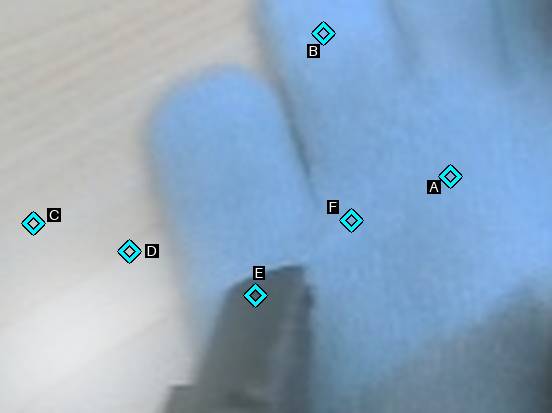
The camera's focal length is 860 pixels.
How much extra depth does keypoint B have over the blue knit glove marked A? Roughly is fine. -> ~0.03 m
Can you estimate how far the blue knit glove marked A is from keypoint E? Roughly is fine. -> ~0.03 m
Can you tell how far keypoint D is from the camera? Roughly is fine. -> ~0.13 m
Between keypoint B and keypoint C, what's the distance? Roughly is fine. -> ~0.05 m
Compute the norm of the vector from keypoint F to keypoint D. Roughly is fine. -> ~0.04 m
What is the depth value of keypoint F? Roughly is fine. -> ~0.10 m
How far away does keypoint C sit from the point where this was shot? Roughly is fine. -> ~0.13 m
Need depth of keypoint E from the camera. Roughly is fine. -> ~0.09 m
